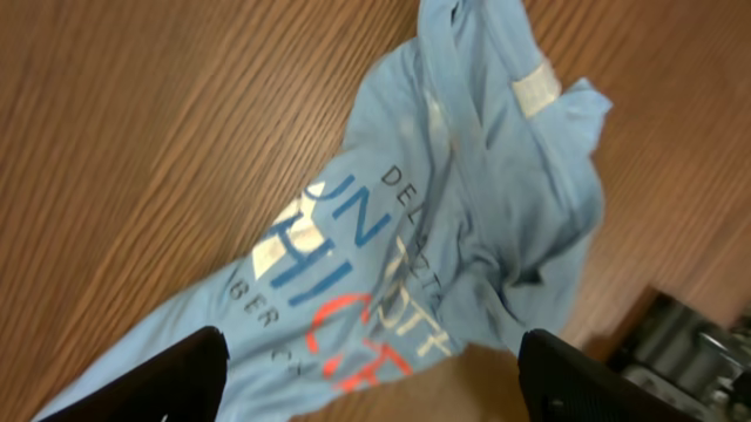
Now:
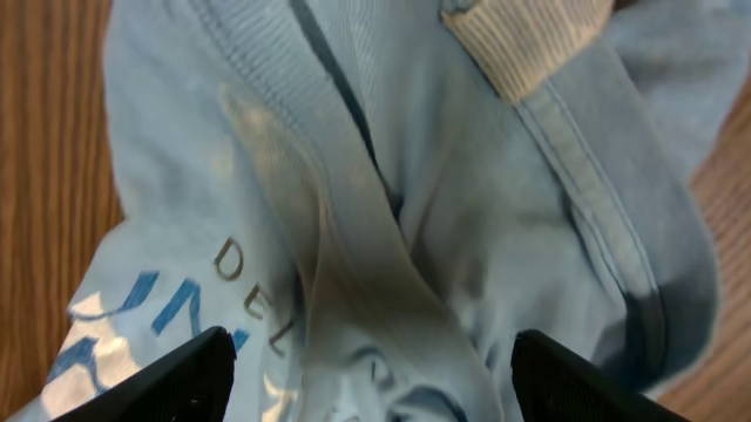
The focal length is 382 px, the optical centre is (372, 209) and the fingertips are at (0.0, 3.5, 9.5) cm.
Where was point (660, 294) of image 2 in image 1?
[582, 207]
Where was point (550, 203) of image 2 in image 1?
[537, 162]
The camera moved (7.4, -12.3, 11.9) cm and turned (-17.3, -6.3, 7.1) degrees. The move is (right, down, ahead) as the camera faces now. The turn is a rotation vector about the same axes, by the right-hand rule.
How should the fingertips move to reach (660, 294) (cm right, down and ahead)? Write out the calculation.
In image 1: (582, 207)
Lens distortion: small
Without the rotation = (582, 207) rotated by (17.3, 6.3, -7.1) degrees = (646, 50)
Disparity in y = 50 - 294 = -244 px
Pixels from centre = 50 - 209 = -159 px
Depth = (focal length · move down - pixels from centre · move ahead) / disparity = (382 · (-12.3) - (-159) · 11.9) / (-244) = (-4698.6 - (-1892.1)) / (-244) = -2806.5 / (-244) = 11.5 cm
Right of the camera = (x - centre x) · depth / focal length = (660 - 372) · 11.5 / 382 = 8.7 cm
Down from the camera = (y - centre y) · depth / focal length = (294 - 209) · 11.5 / 382 = 2.6 cm
Offset = (right, down, depth) - fingertips = (8.7, 2.6, 11.5) - (0.0, 3.5, 9.5) = (8.7, -0.9, 2.0) cm
Would closing now pinch that exact spot? no
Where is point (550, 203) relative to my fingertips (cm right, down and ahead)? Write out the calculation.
In image 1: (537, 162)
Lens distortion: small
Without the rotation = (537, 162) rotated by (17.3, 6.3, -7.1) degrees = (594, 2)
Disparity in y = 2 - 203 = -201 px
Pixels from centre = 2 - 209 = -207 px
Depth = (focal length · move down - pixels from centre · move ahead) / disparity = (382 · (-12.3) - (-207) · 11.9) / (-201) = (-4698.6 - (-2463.3)) / (-201) = -2235.3 / (-201) = 11.1 cm
Right of the camera = (x - centre x) · depth / focal length = (550 - 372) · 11.1 / 382 = 5.2 cm
Down from the camera = (y - centre y) · depth / focal length = (203 - 209) · 11.1 / 382 = -0.2 cm
Offset = (right, down, depth) - fingertips = (5.2, -0.2, 11.1) - (0.0, 3.5, 9.5) = (5.2, -3.7, 1.6) cm
Would closing now pinch that exact spot? no
